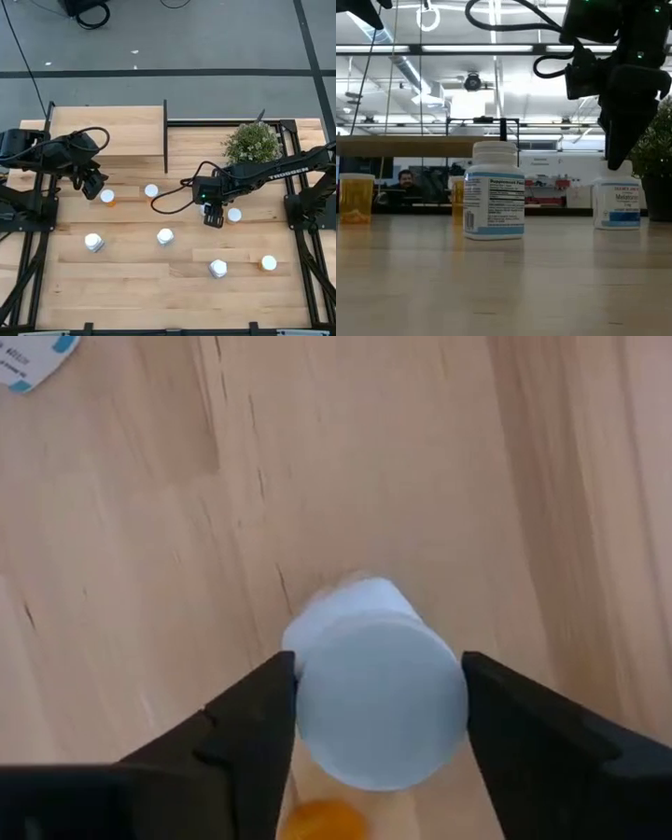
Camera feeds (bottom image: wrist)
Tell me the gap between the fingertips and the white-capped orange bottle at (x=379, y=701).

1.2 cm

